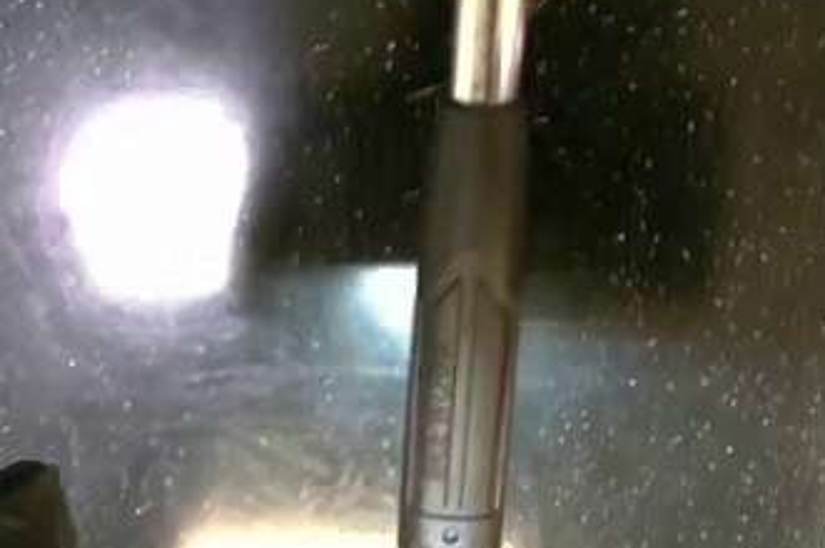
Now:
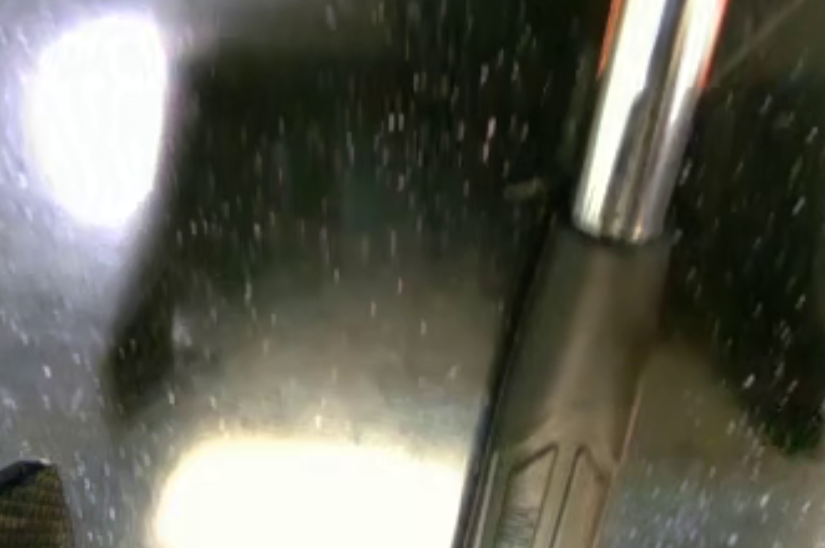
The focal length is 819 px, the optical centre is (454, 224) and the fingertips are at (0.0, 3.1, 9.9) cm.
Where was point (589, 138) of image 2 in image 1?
[454, 34]
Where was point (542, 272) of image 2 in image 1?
[435, 146]
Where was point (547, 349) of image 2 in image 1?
[444, 199]
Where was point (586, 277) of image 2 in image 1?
[463, 136]
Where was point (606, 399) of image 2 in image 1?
[497, 242]
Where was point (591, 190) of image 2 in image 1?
[461, 70]
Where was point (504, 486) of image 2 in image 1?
[428, 325]
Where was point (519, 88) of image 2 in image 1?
[409, 15]
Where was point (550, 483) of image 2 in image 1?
[460, 315]
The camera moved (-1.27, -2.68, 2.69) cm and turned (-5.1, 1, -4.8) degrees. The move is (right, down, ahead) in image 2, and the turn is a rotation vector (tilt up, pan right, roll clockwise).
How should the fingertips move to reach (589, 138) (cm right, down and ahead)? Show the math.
Match in image 1: (454, 34)
Lens distortion: small
Corrected for the turn = (454, 34) rotated by (5.1, -1, 4.8) degrees = (459, -44)
Parallax in y = -44 - 138 = -182 px
Pixels from centre = -44 - 224 = -268 px
Depth = (focal length × move down - pixels from centre × move ahead) / parallax = (819 × (-2.68) - (-268) × 2.69) / (-182) = (-2194.92 - (-720.92)) / (-182) = -1474 / (-182) = 8.1 cm
Right of the camera = (x - centre x) × depth / focal length = (589 - 454) × 8.1 / 819 = 1.3 cm
Down from the camera = (y - centre y) × depth / focal length = (138 - 224) × 8.1 / 819 = -0.9 cm
From the fingertips = (right, down, depth) - fingertips = (1.3, -0.9, 8.1) - (0.0, 3.1, 9.9) = (1.3, -4.0, -1.8) cm
Between the fingers? no
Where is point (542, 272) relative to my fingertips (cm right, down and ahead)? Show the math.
Match in image 1: (435, 146)
Lens distortion: small
Corrected for the turn = (435, 146) rotated by (5.1, -1, 4.8) degrees = (430, 70)
Parallax in y = 70 - 272 = -202 px
Pixels from centre = 70 - 224 = -154 px
Depth = (focal length × move down - pixels from centre × move ahead) / parallax = (819 × (-2.68) - (-154) × 2.69) / (-202) = (-2194.92 - (-414.26)) / (-202) = -1780.66 / (-202) = 8.8 cm
Right of the camera = (x - centre x) × depth / focal length = (542 - 454) × 8.8 / 819 = 0.9 cm
Down from the camera = (y - centre y) × depth / focal length = (272 - 224) × 8.8 / 819 = 0.5 cm
From the fingertips = (right, down, depth) - fingertips = (0.9, 0.5, 8.8) - (0.0, 3.1, 9.9) = (0.9, -2.6, -1.1) cm
Between the fingers? no
